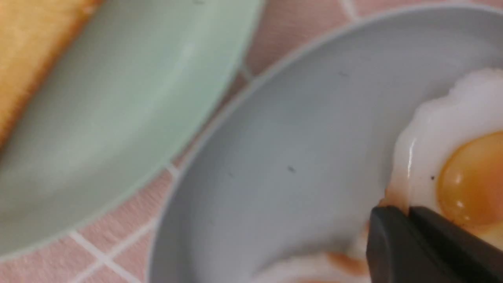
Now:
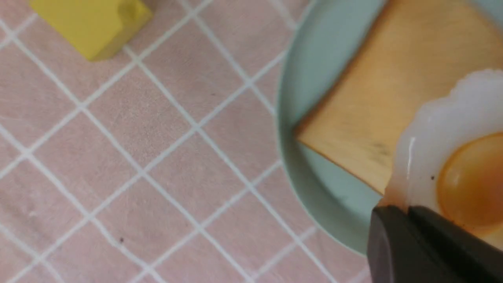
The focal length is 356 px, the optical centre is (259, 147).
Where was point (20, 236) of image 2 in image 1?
out of view
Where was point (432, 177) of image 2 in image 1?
moved
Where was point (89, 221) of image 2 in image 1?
out of view
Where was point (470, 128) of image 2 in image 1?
moved
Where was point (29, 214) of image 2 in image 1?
out of view
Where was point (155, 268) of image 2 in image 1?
out of view
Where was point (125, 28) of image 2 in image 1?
out of view
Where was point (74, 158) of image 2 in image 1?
out of view
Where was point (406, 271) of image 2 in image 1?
on the gripper
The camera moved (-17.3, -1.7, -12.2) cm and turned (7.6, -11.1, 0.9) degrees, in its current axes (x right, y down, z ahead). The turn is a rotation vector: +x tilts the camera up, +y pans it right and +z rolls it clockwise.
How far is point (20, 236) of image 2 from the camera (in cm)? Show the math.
Same point in image 1: out of view, so can't triangulate
Depth by eye ~ 21.1 cm
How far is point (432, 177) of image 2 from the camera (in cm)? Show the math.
Same point in image 1: it moved, so can't triangulate
Depth by eye ~ 11.2 cm
